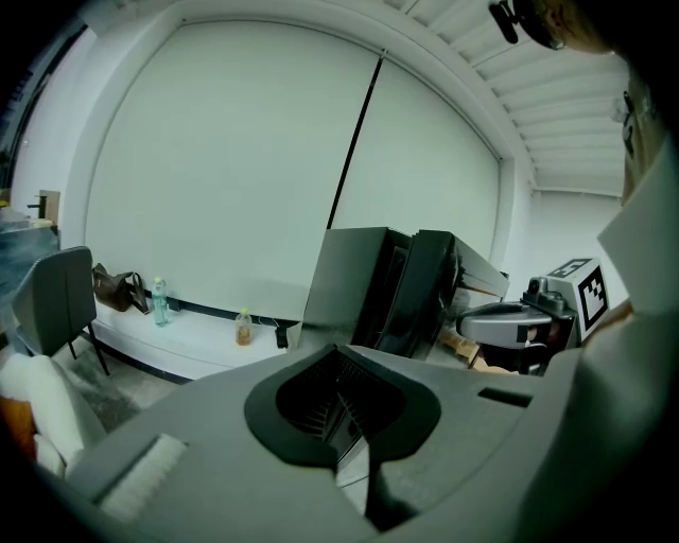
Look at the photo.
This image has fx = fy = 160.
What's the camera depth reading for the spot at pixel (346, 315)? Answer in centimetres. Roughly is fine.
24 centimetres
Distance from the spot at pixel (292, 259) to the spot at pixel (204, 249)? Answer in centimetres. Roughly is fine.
46 centimetres
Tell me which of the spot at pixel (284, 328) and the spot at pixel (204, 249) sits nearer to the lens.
The spot at pixel (204, 249)
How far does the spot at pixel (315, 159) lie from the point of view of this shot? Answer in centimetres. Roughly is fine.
73 centimetres
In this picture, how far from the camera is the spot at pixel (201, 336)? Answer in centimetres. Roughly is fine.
64 centimetres
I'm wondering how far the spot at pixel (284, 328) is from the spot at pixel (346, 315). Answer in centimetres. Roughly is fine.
79 centimetres
